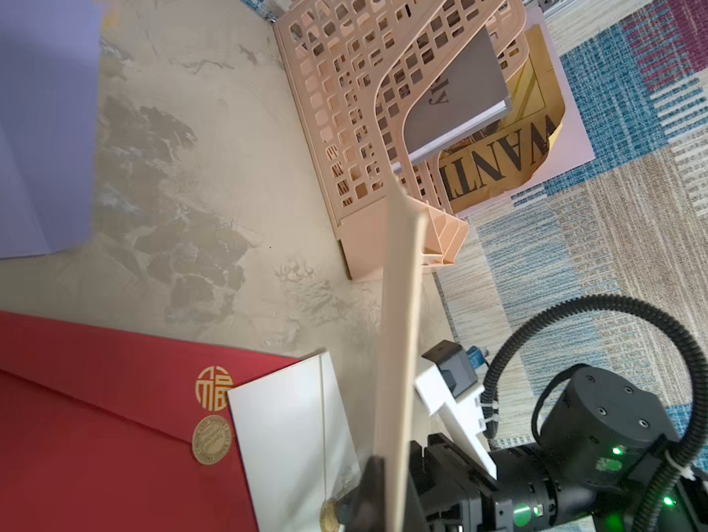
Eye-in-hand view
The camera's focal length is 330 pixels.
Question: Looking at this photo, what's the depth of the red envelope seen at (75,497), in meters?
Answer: Depth: 0.138 m.

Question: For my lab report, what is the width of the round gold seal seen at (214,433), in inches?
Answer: Probably around 0.8 in.

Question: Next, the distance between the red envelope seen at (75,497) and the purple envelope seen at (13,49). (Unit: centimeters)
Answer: Close to 19.9 cm.

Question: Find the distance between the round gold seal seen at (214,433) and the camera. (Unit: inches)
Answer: Close to 7.7 in.

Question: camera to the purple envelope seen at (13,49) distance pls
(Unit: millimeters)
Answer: The purple envelope seen at (13,49) sits about 162 mm away.

